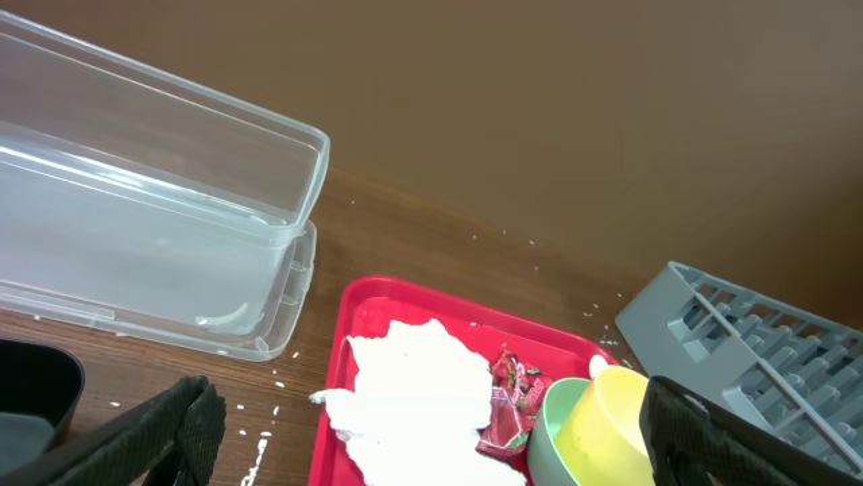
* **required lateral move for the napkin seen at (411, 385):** left
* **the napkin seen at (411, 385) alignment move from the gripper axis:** left 14 mm and down 163 mm
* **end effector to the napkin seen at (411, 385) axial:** 173 mm
